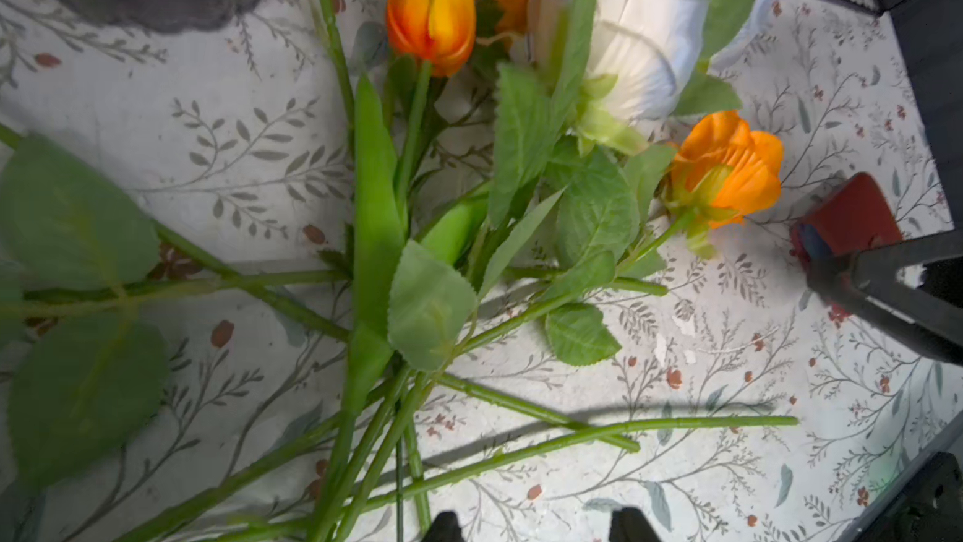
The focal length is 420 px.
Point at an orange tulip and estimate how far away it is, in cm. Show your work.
Pixel: (432, 4)
Endpoints: (386, 9), (474, 9)
Apparent size = 474 − 386 = 88 px
Real size ≈ 3.2 cm
Depth = focal length × real size ÷ apparent size = 420 × 3.2 ÷ 88 = 15.3 cm
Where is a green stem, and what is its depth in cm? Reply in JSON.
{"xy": [498, 398], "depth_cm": 19.8}
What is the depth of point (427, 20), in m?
0.15
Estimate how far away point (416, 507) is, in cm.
17.8
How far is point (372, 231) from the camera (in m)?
0.14
